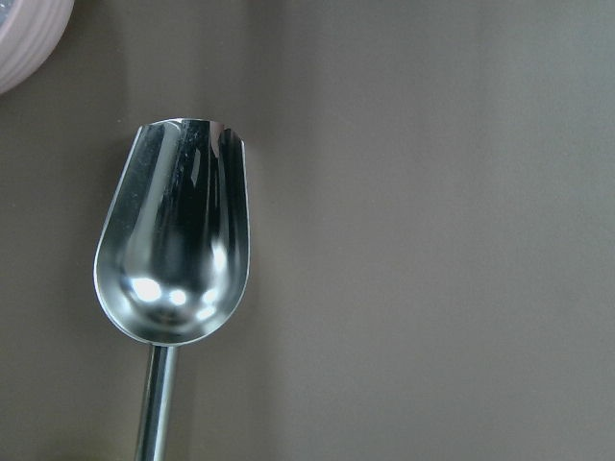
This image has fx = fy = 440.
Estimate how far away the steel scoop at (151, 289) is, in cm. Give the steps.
Real size ≈ 9.3 cm
Edge pixels: (96, 289), (243, 289)
Size in pixels = 243 − 96 = 147 px
Depth = focal length × real size / size in pixels = 440 × 9.3 / 147 = 27.8 cm
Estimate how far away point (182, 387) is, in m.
0.336
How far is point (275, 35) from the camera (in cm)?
30.6
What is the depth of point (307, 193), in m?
0.318
